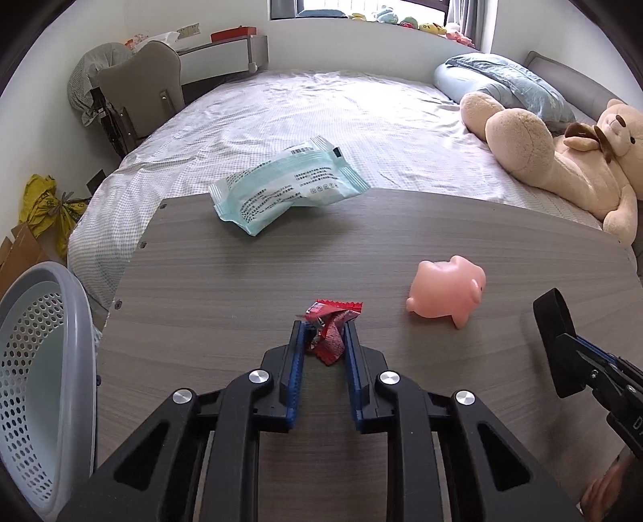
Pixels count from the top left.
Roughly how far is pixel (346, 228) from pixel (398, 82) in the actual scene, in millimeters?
1409 millimeters

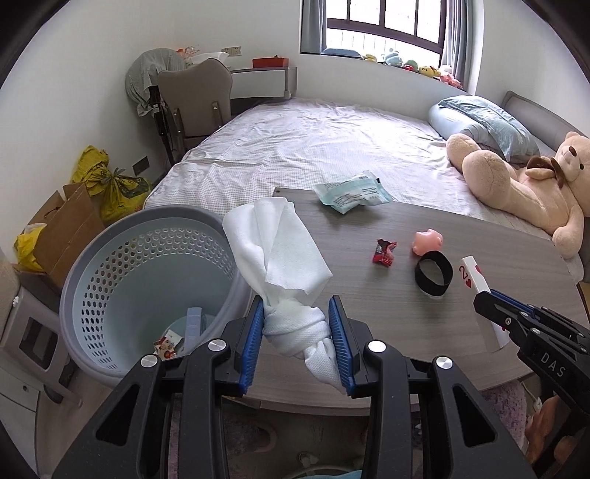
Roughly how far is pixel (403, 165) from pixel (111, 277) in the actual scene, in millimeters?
850 millimeters

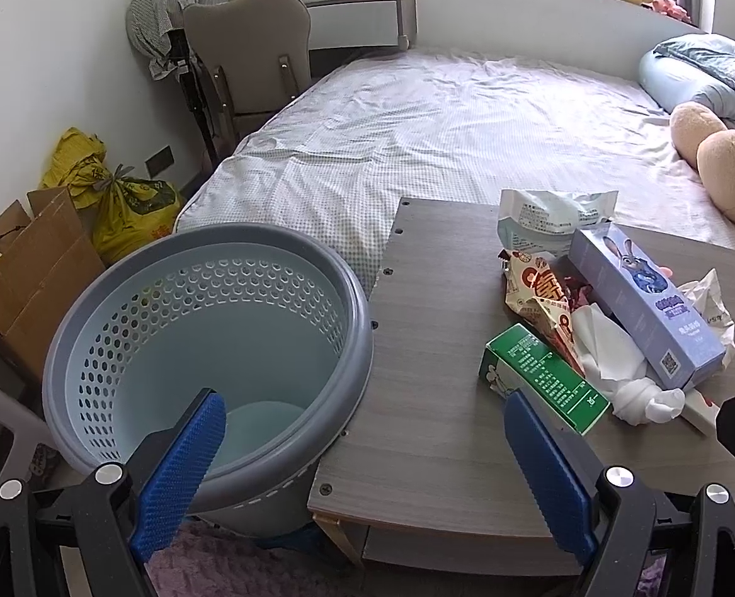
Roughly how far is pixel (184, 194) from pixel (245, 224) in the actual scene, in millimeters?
1510 millimeters

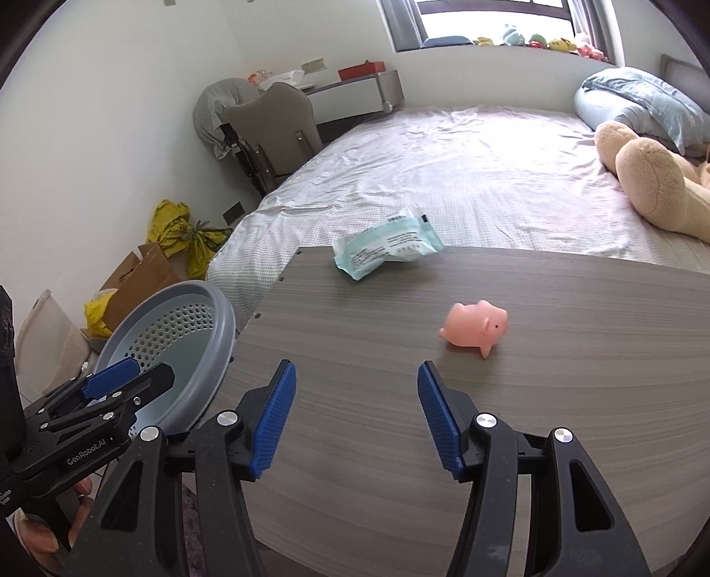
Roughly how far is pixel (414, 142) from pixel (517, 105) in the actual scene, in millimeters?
952 millimeters

